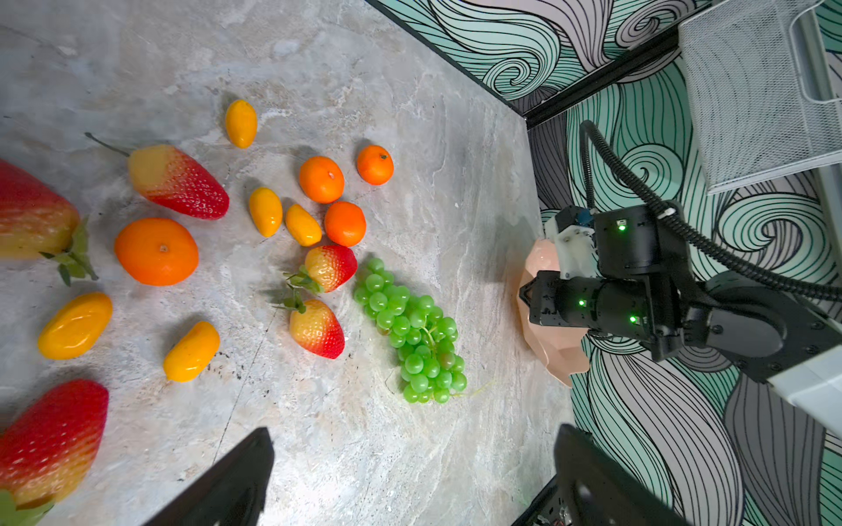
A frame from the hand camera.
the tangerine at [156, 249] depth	19 centimetres
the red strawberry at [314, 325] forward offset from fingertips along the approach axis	14 centimetres
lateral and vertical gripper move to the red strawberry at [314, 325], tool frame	9 centimetres left / 7 centimetres down
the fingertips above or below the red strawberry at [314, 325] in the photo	below
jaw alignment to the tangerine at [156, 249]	17 centimetres left, 1 centimetre up
